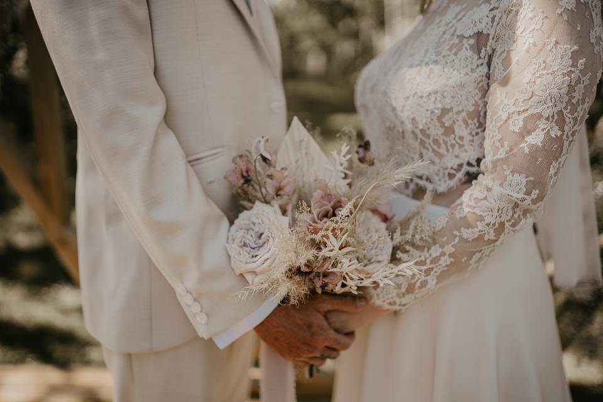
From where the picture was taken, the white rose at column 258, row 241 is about nine hundred eighty-nine millimetres away.
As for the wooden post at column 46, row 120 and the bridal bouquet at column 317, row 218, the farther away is the wooden post.
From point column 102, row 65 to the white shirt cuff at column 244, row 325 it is three hundred ninety-eight millimetres.
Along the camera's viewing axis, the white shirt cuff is one thousand thirty-two millimetres out.
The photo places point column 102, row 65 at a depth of nine hundred fifty-four millimetres.
